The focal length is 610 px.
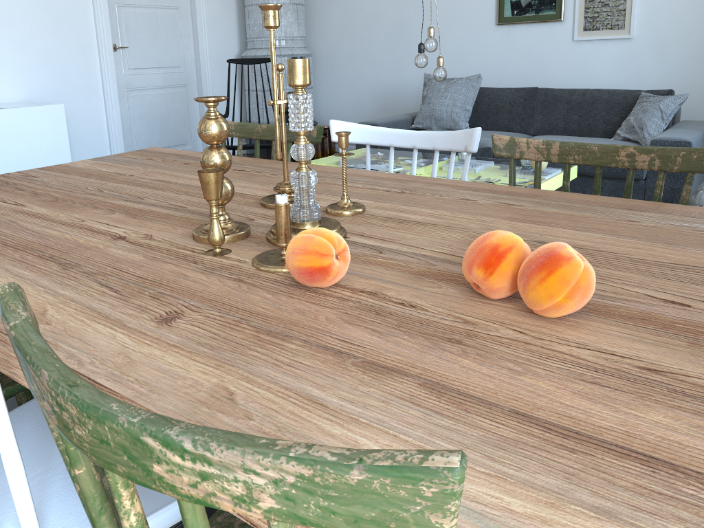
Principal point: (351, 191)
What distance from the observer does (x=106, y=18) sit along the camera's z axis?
16.5 ft

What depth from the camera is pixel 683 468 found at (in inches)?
17.8

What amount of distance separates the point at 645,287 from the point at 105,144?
5081 mm

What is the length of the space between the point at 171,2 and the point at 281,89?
489 centimetres

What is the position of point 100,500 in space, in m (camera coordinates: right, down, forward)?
(-0.19, 0.24, 0.47)

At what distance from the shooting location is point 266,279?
0.86 meters

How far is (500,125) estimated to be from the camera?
483cm

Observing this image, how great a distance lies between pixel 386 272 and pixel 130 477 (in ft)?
1.76

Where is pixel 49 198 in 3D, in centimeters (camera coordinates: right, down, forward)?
(-71, 2, 142)

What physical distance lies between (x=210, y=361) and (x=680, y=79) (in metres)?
4.66

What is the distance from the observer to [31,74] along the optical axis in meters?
4.63

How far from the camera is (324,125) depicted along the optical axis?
6.49 meters

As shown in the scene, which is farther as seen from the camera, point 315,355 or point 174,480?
point 315,355

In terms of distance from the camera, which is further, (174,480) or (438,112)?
(438,112)

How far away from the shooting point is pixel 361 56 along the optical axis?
6027 mm

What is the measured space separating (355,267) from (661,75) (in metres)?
4.35

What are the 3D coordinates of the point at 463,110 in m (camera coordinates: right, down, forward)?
(0.88, -0.64, 4.77)

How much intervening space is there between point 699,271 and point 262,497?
2.42ft

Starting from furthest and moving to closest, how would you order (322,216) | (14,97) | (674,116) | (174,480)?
(14,97)
(674,116)
(322,216)
(174,480)

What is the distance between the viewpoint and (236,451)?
0.33m

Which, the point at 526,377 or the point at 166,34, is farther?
the point at 166,34

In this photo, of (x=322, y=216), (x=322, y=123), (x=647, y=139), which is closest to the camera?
(x=322, y=216)

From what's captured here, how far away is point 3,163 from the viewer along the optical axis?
13.2 ft
